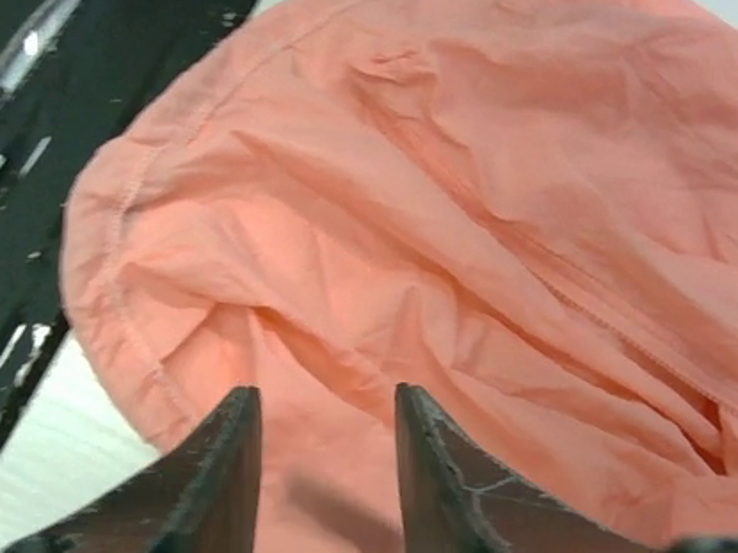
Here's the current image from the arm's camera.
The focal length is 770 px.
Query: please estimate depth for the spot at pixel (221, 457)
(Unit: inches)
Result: Around 4.0 in.
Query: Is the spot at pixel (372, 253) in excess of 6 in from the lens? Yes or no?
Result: Yes.
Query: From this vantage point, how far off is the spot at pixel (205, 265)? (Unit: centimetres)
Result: Around 29.2 cm.
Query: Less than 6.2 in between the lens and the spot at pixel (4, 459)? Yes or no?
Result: No.
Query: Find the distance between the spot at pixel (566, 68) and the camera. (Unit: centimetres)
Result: Around 37.5 cm.
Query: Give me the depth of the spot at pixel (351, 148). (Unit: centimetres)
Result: Around 33.5 cm.
